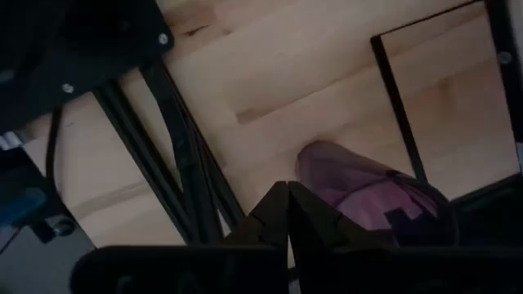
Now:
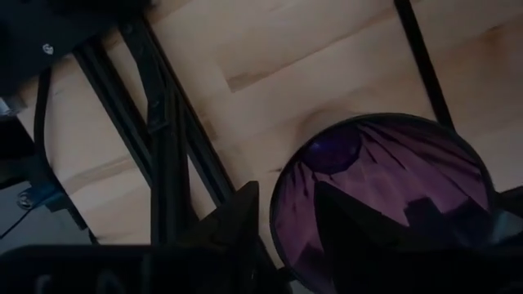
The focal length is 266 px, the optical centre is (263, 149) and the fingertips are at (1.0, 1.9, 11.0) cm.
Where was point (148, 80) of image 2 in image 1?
[171, 121]
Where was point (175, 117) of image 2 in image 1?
[198, 153]
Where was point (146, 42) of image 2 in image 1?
[166, 83]
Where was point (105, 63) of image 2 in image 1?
[121, 97]
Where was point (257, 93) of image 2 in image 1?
[262, 126]
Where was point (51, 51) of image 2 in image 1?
[70, 90]
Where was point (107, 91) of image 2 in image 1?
[124, 124]
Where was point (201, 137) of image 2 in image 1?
[215, 166]
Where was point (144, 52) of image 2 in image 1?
[165, 94]
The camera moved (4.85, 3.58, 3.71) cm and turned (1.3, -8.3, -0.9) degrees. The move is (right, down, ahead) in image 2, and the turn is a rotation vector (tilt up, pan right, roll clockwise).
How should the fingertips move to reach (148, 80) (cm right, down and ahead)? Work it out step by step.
Match in image 1: (171, 121)
Lens distortion: small
With the camera's turn undone = (171, 121) rotated by (-1.3, 8.3, 0.9) degrees = (213, 127)
Parallax in x = 213 - 148 = 65 px
Pixels from centre = 213 - 263 = -50 px
Depth = (focal length * move right - pixels from centre * move ahead) / parallax = (266 * 4.85 - (-50) * 3.71) / 65 = (1290.1 - (-185.5)) / 65 = 1475.6 / 65 = 22.7 cm
Right of the camera = (x - centre x) * depth / focal length = (148 - 263) * 22.7 / 266 = -9.8 cm
Down from the camera = (y - centre y) * depth / focal length = (80 - 149) * 22.7 / 266 = -5.9 cm
From the fingertips = (right, down, depth) - fingertips = (-9.8, -5.9, 22.7) - (1.0, 1.9, 11.0) = (-10.8, -7.8, 11.7) cm
Between the fingers? no
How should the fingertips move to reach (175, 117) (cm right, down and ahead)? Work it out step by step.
Match in image 1: (198, 153)
Lens distortion: small
With the camera's turn undone = (198, 153) rotated by (-1.3, 8.3, 0.9) degrees = (238, 158)
Parallax in x = 238 - 175 = 63 px
Pixels from centre = 238 - 263 = -25 px
Depth = (focal length * move right - pixels from centre * move ahead) / parallax = (266 * 4.85 - (-25) * 3.71) / 63 = (1290.1 - (-92.75)) / 63 = 1382.85 / 63 = 21.9 cm
Right of the camera = (x - centre x) * depth / focal length = (175 - 263) * 21.9 / 266 = -7.2 cm
Down from the camera = (y - centre y) * depth / focal length = (117 - 149) * 21.9 / 266 = -2.6 cm
From the fingertips = (right, down, depth) - fingertips = (-7.2, -2.6, 21.9) - (1.0, 1.9, 11.0) = (-8.2, -4.5, 10.9) cm
Between the fingers? no
